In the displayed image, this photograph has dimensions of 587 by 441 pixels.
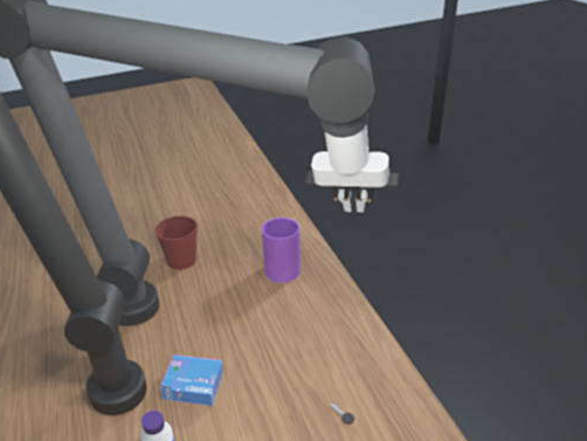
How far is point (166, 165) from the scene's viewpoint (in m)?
1.545

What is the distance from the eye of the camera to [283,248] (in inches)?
42.05

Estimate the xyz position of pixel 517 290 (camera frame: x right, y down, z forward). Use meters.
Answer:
(0.876, 0.279, 2.352)

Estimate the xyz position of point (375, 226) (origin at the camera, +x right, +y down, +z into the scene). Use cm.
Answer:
(38.2, 2.7, 275.6)

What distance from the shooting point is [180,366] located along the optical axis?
0.896m

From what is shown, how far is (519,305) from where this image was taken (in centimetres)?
227.8

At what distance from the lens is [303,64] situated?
2.245ft

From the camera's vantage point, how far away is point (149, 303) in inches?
39.97

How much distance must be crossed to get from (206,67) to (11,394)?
0.622 meters

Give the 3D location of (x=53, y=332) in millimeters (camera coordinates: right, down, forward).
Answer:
(-446, 207, 1002)

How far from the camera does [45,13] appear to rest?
2.389ft

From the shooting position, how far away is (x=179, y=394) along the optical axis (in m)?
0.861

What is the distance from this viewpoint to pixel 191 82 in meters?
2.091
